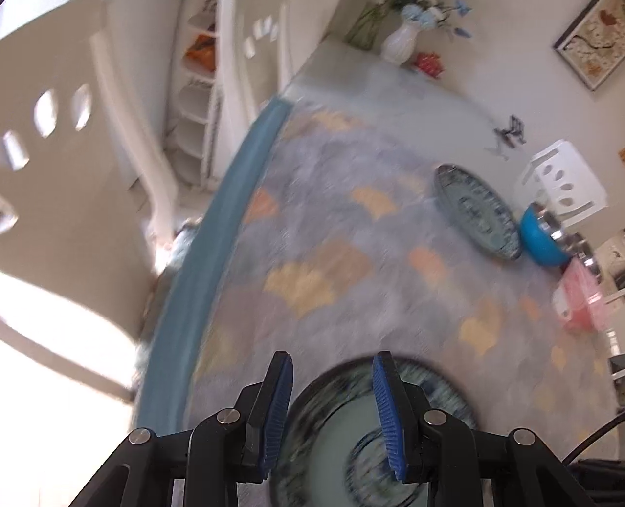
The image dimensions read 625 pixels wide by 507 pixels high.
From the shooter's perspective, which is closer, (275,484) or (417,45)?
(275,484)

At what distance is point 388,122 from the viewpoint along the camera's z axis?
0.480 meters

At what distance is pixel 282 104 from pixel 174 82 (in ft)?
3.042

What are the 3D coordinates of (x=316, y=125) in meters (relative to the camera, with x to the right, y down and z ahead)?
(0.003, -0.167, 0.366)

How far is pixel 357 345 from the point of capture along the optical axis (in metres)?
0.218

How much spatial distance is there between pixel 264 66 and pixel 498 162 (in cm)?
59.6

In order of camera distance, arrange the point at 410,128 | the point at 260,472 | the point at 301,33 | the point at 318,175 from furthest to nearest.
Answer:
the point at 301,33 → the point at 410,128 → the point at 318,175 → the point at 260,472

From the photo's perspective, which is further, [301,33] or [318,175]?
[301,33]

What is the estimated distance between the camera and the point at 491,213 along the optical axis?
41.2 cm

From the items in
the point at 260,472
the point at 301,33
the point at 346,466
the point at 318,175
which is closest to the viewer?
the point at 260,472

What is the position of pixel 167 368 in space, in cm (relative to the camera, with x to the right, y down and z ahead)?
(-9.4, 7.1, 16.5)

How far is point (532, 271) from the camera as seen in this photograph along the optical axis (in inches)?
14.92

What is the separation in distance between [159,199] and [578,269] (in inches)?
26.97

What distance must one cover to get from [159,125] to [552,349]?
1443mm

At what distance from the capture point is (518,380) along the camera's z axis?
0.824ft

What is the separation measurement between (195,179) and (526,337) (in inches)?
47.75

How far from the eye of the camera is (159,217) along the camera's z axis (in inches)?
20.27

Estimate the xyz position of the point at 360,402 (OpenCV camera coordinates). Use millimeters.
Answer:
(32, 101, 185)

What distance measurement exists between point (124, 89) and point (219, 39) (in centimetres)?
16.5

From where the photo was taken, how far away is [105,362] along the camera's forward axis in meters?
0.300

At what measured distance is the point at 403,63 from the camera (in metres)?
0.804

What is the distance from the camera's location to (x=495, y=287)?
31.8 cm

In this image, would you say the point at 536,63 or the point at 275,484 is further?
the point at 536,63
